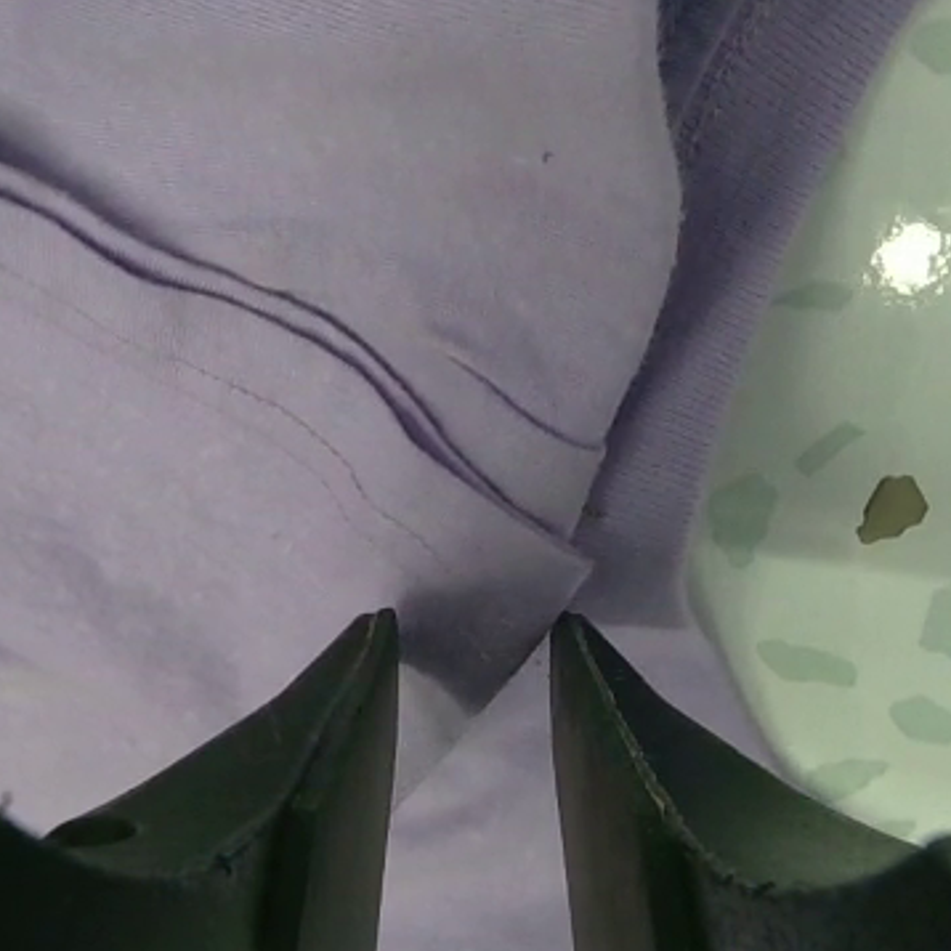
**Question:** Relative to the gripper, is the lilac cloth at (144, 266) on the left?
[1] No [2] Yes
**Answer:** 2

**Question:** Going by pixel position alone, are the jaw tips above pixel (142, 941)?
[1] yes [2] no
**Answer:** 1

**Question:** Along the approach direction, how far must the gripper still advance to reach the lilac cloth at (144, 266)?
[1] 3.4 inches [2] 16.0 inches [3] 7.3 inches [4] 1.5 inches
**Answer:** 4

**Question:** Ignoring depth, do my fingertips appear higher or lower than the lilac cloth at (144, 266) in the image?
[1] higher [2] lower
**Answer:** 2

